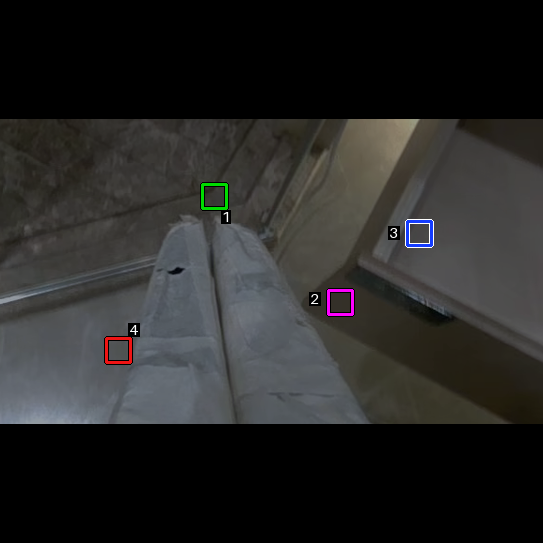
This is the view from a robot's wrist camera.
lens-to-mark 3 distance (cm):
75
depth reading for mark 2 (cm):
64
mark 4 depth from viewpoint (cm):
86
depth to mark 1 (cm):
92
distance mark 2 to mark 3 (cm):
17
